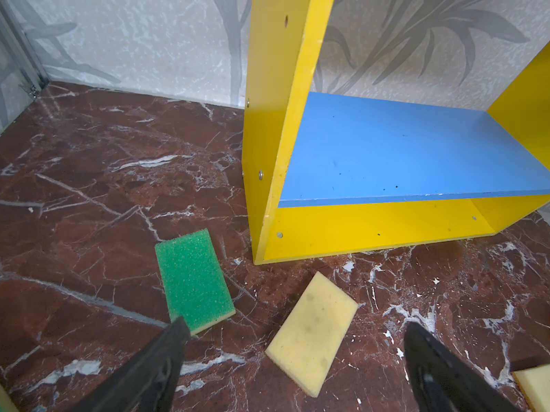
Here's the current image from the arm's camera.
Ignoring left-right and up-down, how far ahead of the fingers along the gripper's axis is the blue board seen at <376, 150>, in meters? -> That'd be 0.251 meters.
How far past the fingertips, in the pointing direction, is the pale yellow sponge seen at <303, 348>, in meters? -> Still 0.110 meters.
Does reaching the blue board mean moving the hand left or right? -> Right for the blue board.
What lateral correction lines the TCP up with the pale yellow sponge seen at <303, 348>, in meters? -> That's 0.013 meters right.
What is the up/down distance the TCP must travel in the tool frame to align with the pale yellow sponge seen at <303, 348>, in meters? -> Nudge it 0.173 meters down.
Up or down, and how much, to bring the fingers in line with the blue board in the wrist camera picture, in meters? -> A correction of 0.008 meters up.
